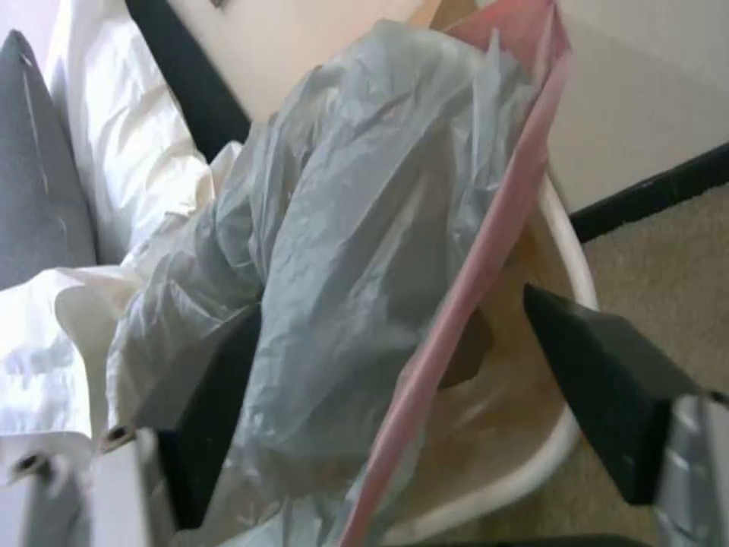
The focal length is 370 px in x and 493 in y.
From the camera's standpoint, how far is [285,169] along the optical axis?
165 millimetres

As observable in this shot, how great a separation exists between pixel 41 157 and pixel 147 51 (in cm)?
22.8

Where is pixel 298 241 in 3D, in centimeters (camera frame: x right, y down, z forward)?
(-2.7, -1.0, 15.0)

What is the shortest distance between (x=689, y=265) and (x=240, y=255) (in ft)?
2.110

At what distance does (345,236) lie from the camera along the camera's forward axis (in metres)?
0.138

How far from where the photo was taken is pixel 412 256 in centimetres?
13.6

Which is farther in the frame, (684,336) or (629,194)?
(629,194)

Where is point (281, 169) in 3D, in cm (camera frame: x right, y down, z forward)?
(-3.8, -3.5, 16.5)

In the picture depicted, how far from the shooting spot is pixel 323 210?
0.146m

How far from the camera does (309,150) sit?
0.161 metres

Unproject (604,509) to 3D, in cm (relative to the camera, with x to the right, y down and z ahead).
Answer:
(29.1, 21.4, 44.6)

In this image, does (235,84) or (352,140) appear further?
(235,84)

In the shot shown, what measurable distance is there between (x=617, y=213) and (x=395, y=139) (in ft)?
2.214

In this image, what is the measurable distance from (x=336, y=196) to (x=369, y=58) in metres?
0.044

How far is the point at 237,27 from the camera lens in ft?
2.345

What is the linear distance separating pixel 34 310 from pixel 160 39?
520 mm

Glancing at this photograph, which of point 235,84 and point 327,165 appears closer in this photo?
point 327,165

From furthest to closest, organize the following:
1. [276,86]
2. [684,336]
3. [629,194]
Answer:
[276,86], [629,194], [684,336]

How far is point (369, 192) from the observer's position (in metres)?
0.136

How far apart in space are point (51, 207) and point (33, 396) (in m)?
0.343

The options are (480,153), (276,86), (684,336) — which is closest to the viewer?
(480,153)

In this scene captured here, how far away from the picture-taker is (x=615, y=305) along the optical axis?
0.582 metres

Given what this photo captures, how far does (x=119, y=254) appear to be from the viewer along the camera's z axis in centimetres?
69.9
